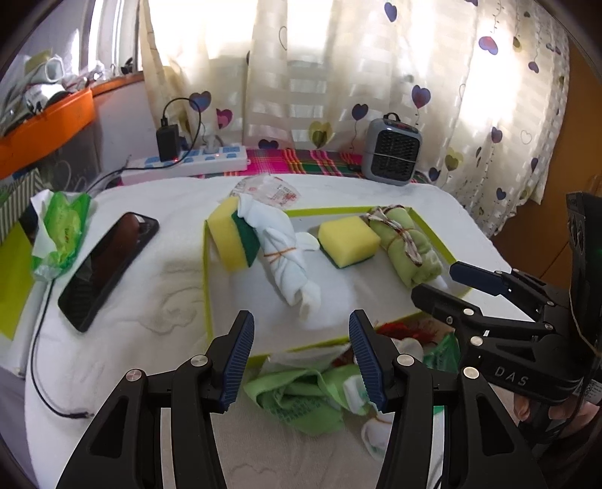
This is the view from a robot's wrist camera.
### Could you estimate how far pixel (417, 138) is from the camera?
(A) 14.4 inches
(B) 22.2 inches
(A) 14.4 inches

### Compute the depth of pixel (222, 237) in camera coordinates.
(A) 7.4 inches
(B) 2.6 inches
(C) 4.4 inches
(A) 7.4 inches

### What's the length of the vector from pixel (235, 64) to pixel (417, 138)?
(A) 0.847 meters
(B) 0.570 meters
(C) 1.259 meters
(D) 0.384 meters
(D) 0.384 meters

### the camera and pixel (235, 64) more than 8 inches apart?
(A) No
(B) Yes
(B) Yes

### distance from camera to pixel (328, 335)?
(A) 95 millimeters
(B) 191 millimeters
(B) 191 millimeters

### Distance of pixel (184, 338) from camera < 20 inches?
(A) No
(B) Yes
(B) Yes

